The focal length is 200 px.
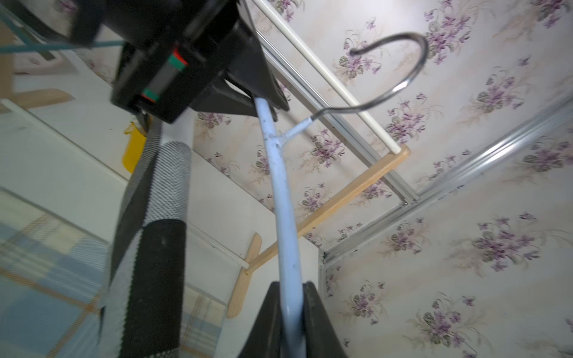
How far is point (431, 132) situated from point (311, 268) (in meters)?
0.56

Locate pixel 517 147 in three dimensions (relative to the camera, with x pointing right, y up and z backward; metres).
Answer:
(0.615, 0.077, -0.538)

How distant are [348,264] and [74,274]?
29.14 inches

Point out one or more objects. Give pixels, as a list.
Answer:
- steel wire hook [401,86]

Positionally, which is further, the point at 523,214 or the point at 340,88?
the point at 523,214

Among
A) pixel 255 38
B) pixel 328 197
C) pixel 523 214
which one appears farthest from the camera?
pixel 328 197

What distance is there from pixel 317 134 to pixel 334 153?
83mm

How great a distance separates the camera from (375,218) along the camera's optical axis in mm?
747

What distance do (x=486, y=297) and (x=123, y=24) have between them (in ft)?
2.19

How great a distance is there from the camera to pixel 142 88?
99 millimetres

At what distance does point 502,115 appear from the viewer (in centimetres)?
53.5

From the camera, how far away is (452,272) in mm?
499

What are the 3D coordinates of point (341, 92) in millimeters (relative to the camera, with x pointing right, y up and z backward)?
(77, 115, -288)

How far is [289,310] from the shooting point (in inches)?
2.83

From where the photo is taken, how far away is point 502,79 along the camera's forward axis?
50.0 cm

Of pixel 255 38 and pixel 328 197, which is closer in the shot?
pixel 255 38

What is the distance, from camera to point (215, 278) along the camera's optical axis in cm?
47.1

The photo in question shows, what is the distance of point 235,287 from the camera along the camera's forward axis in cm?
48.2
